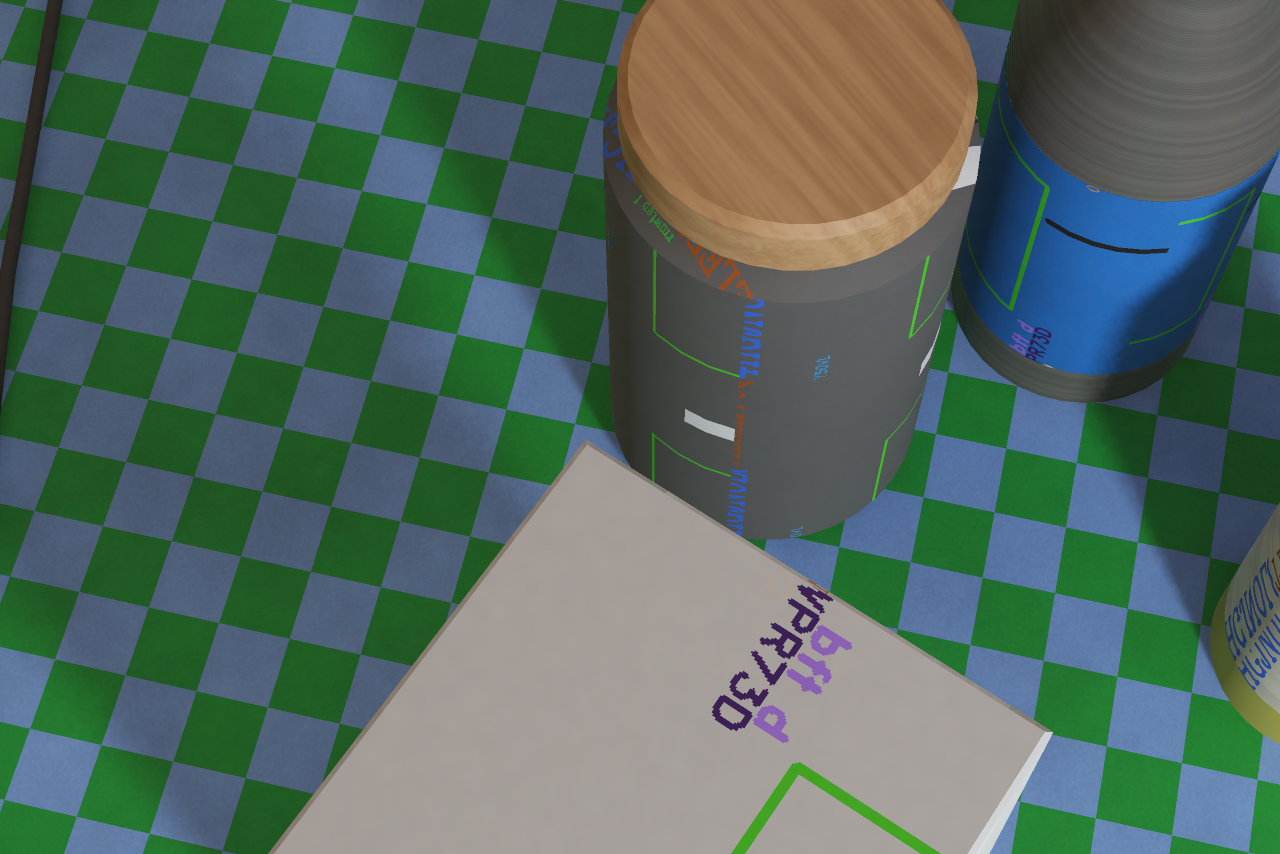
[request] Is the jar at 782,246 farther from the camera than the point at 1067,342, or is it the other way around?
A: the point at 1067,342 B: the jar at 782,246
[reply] A
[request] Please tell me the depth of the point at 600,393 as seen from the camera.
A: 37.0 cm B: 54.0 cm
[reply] B
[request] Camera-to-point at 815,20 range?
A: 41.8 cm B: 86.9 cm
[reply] A
